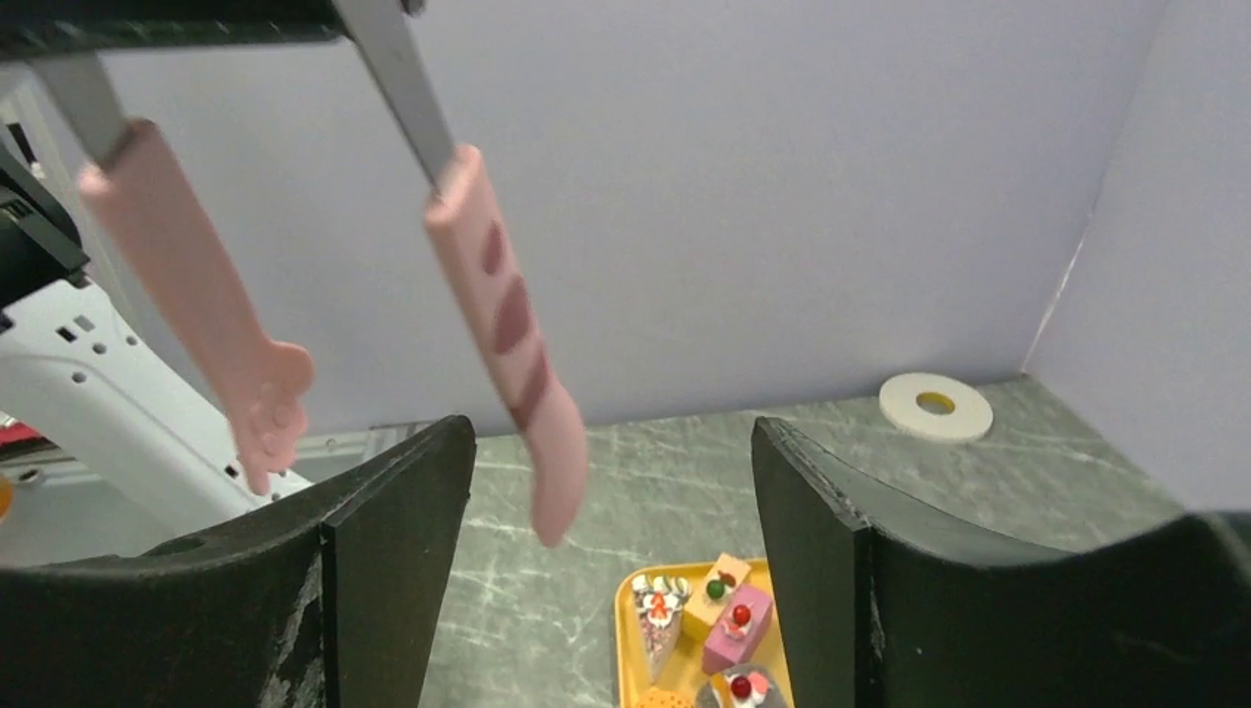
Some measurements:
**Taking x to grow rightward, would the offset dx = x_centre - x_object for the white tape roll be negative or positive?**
Negative.

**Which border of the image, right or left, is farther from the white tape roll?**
Left.

